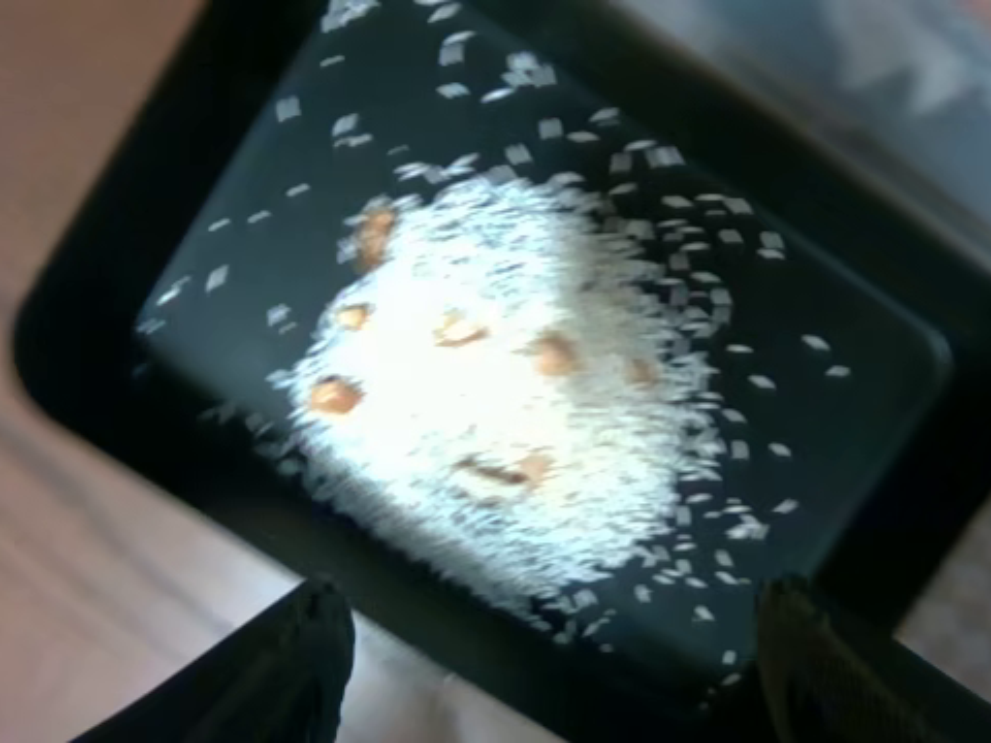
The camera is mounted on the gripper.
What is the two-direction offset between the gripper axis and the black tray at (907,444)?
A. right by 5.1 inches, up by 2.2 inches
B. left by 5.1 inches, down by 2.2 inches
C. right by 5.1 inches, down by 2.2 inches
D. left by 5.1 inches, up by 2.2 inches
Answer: C
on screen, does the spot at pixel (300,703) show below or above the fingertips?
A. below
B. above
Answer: A
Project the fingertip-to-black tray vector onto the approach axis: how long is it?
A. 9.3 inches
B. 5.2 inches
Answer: B
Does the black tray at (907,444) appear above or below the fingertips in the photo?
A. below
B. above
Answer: B
